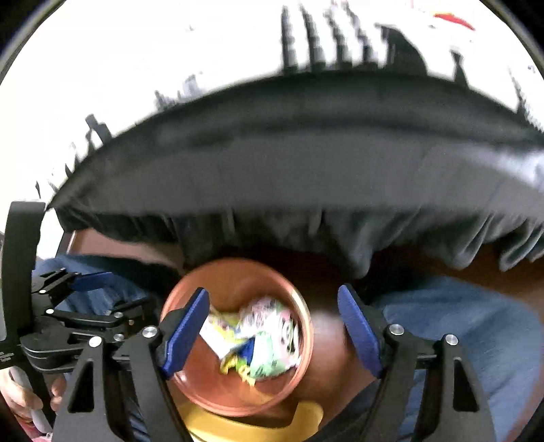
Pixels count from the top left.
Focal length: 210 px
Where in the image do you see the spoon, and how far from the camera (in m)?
no spoon visible
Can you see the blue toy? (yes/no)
no
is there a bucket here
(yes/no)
yes
